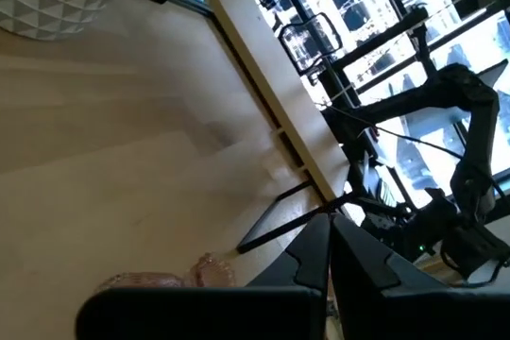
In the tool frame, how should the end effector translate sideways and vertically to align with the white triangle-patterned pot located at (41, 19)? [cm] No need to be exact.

left: 23 / up: 9

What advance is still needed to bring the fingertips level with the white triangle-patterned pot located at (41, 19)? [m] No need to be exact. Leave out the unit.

0.19

